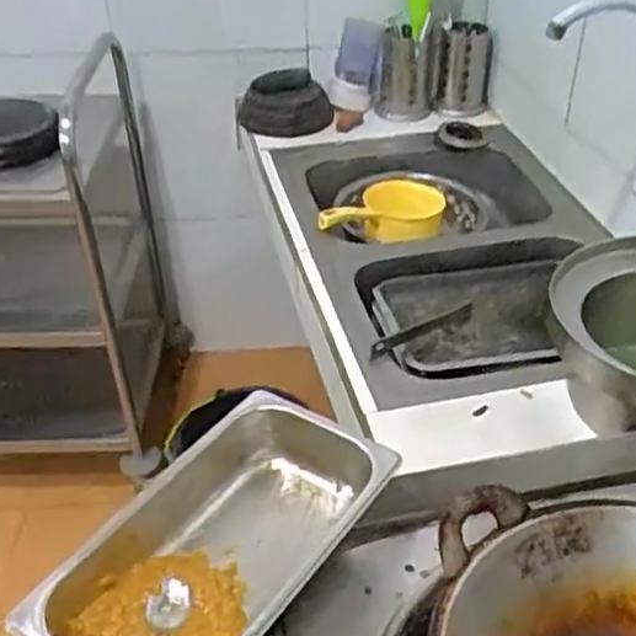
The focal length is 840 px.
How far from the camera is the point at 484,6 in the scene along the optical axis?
1.654 meters

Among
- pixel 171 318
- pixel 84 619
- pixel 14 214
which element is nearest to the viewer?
pixel 84 619

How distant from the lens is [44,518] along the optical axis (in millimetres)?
1895

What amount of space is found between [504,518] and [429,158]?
3.456 feet

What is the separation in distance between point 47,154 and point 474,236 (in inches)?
28.48

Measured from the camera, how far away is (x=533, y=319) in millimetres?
1287

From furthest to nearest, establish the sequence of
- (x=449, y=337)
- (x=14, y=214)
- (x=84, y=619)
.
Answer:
(x=14, y=214) → (x=449, y=337) → (x=84, y=619)

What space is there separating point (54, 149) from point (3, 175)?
94 mm

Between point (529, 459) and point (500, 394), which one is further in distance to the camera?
point (500, 394)

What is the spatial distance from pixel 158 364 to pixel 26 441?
57.5cm

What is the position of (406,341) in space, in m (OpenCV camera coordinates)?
(0.127, 0.034, 1.191)

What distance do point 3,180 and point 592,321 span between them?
944 millimetres

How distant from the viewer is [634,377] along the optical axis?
0.941 meters

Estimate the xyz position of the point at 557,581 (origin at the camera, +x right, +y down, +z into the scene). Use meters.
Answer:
(0.210, 0.230, 0.715)

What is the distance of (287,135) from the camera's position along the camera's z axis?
1717 mm

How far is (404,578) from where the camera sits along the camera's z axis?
79.1 cm

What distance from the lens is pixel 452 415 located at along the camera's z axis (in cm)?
104.4

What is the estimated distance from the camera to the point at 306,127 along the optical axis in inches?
67.73

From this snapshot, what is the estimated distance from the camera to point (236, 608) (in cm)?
70.7

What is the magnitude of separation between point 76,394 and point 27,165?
19.60 inches

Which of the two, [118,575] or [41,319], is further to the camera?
[41,319]

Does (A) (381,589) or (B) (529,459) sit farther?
(B) (529,459)

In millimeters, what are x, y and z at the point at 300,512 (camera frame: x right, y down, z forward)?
(-17, 194, 825)
